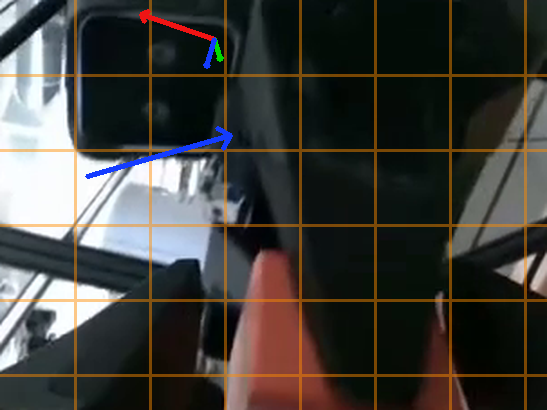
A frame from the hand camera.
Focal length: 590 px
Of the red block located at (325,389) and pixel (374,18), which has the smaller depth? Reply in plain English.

The red block located at (325,389) sits closer.

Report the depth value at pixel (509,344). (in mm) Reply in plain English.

I'd estimate 82 millimeters.

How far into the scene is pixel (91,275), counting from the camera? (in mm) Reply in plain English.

It's about 598 millimeters away.

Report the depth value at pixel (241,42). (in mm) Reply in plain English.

Depth: 160 millimeters.

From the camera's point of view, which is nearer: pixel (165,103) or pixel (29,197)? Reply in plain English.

I'd say pixel (165,103).

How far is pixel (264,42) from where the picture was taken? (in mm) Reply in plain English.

Approximately 111 millimeters.

